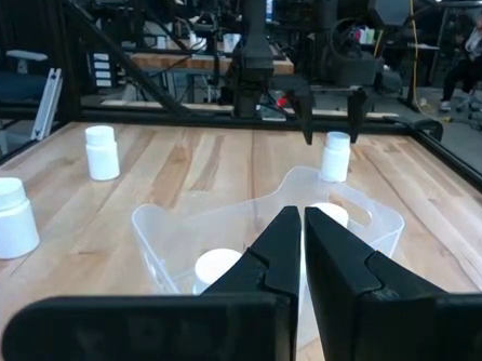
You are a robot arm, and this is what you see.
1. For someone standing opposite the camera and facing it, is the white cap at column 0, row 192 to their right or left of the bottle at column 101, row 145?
right
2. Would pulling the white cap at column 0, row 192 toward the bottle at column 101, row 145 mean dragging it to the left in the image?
no
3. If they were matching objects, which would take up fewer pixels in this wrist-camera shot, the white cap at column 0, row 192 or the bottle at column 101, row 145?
the bottle
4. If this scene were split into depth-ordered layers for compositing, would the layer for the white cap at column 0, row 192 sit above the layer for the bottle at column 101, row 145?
yes
